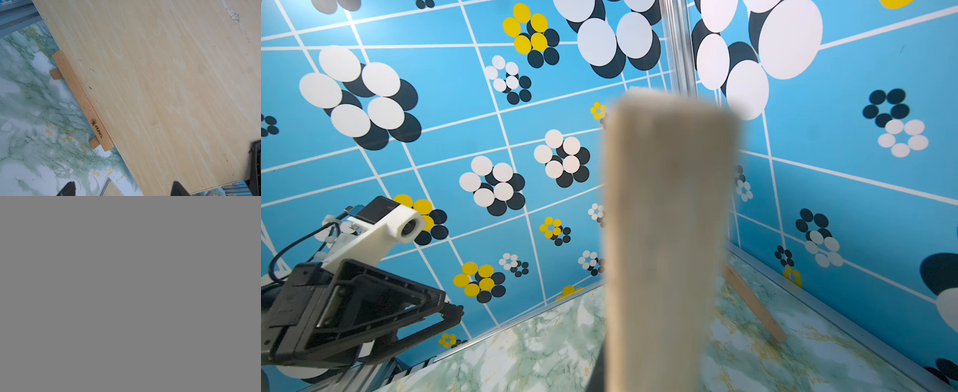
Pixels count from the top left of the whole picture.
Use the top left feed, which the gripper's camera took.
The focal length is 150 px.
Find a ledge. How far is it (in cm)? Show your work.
Location: (82, 99)
Edges: (52, 55), (106, 150)
Span in the image = sqrt((106 - 52)^2 + (150 - 55)^2) = 109 px
Real span: about 20.3 cm
Depth = focal length * real span / span in the image = 150 * 20.3 / 109 = 27.9 cm
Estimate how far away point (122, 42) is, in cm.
23.9
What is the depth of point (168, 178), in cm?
28.0
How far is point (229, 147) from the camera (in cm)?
23.7
